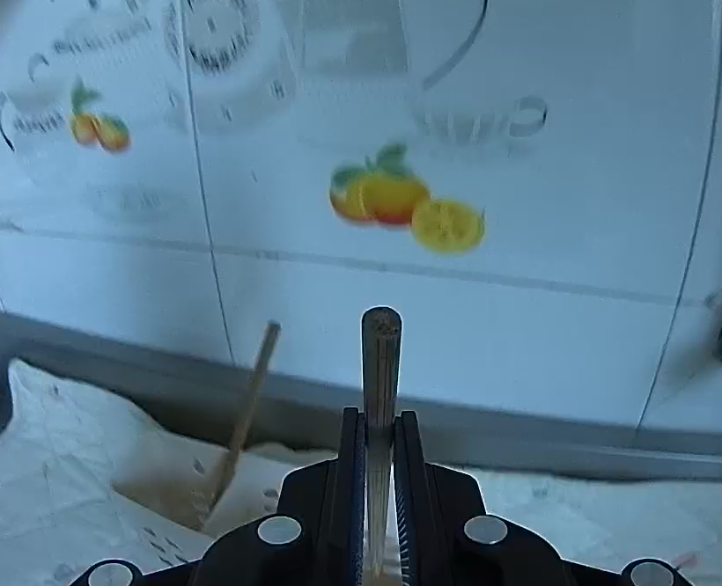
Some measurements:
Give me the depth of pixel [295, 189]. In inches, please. 14 in
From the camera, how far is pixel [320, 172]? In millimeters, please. 340 mm
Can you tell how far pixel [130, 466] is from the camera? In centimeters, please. 48 cm
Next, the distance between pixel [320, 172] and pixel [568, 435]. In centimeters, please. 25 cm
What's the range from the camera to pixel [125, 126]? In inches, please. 14 in
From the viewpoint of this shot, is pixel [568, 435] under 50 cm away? yes
